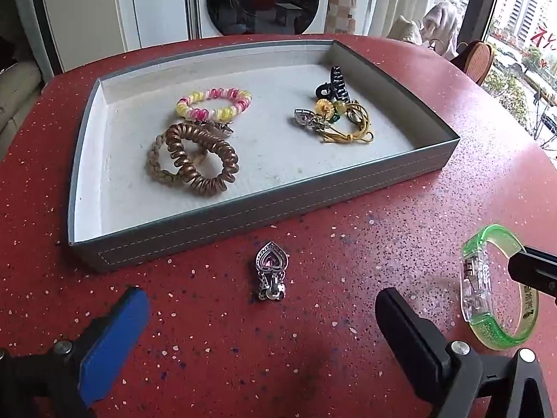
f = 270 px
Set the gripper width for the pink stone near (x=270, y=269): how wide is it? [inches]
0.7 in
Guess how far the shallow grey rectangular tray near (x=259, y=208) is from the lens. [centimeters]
15.0 cm
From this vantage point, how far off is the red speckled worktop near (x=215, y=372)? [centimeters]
11.9 cm
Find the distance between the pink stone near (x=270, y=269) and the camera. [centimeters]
14.9 cm
